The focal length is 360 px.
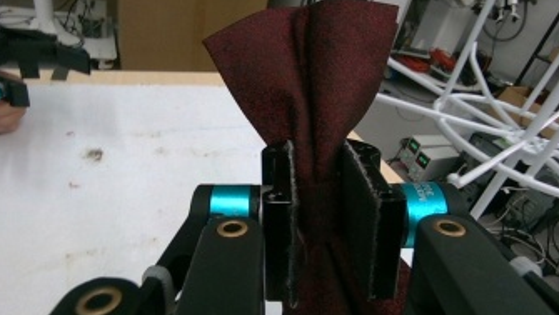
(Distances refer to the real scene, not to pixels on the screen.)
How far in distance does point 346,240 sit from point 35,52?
1.348 feet

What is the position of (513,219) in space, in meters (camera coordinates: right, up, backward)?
(1.022, -0.271, -1.575)

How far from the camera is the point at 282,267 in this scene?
0.084 m

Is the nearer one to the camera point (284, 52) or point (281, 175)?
point (281, 175)

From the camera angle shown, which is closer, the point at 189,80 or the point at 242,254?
the point at 242,254

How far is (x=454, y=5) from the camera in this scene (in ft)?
8.610

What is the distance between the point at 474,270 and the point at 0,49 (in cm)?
45.6

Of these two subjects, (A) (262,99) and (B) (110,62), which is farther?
(B) (110,62)

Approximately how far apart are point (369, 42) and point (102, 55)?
2074mm

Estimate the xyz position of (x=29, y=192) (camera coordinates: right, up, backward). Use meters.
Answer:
(-0.243, -0.034, -0.351)

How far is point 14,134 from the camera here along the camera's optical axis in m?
0.415

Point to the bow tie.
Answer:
(317, 67)

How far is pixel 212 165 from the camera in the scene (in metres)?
0.446

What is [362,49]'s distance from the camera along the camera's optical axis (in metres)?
0.104

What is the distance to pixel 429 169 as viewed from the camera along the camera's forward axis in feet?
5.424

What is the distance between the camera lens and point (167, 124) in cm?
50.0

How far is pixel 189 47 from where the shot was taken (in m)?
1.986

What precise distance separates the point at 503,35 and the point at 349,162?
344.8cm
